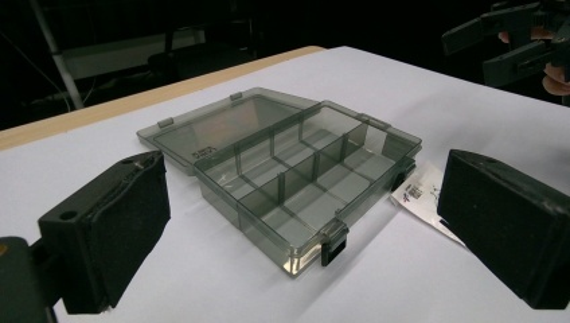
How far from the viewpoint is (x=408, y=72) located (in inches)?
22.86

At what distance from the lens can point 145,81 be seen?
183.3 centimetres

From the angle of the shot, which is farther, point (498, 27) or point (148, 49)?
point (148, 49)

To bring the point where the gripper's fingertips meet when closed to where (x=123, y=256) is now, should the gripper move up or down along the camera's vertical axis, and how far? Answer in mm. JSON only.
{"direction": "down", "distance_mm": 21}

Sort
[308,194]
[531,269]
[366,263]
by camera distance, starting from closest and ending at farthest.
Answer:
[531,269] → [366,263] → [308,194]

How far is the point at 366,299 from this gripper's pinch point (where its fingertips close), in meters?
0.146

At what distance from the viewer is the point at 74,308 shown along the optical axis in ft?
0.210

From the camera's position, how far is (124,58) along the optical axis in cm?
145.8

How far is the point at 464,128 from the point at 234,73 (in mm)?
406

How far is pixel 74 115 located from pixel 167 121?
7.13 inches

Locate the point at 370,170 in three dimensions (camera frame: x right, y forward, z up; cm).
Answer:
(9.5, 32.6, -0.9)

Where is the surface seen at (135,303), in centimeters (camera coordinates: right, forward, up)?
(-10.5, 20.2, -9.9)

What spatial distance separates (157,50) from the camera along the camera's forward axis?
1.532 metres

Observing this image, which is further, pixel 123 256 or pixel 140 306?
pixel 140 306

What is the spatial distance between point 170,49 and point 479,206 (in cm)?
107.2

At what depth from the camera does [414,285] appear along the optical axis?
21.8 centimetres

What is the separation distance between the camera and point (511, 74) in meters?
0.233

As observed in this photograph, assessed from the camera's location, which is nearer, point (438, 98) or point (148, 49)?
point (438, 98)

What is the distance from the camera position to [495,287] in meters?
0.220

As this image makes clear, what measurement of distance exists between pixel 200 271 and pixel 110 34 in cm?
184.3

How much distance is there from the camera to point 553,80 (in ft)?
0.911

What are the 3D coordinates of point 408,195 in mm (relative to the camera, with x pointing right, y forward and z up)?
(121, 286, -33)

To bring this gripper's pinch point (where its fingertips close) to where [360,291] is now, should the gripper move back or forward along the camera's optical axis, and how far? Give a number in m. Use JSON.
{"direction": "forward", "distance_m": 0.103}

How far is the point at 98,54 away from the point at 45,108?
48.0 centimetres

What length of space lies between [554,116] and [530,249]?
53.7cm

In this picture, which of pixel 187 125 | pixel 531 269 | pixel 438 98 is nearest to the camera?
pixel 531 269

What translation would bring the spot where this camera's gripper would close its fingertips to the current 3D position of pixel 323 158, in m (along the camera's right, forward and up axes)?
(0.030, 0.193, 0.006)
